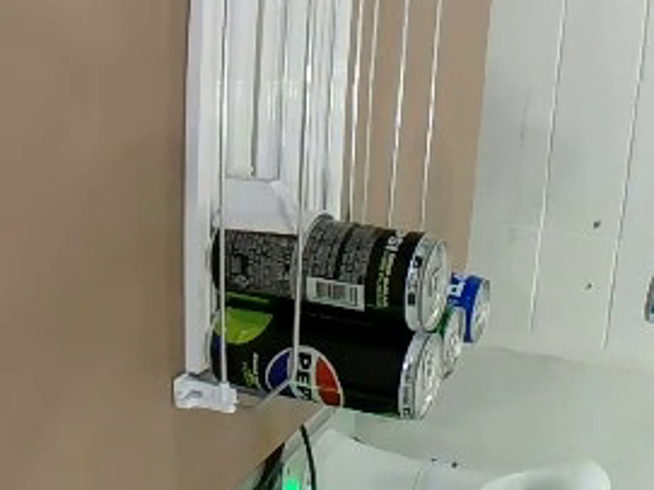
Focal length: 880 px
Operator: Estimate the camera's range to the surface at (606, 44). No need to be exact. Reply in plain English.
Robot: Maybe 1.94 metres.
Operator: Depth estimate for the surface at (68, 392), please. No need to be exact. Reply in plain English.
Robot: About 0.43 metres.
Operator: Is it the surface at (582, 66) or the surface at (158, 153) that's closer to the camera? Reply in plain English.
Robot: The surface at (158, 153) is nearer.
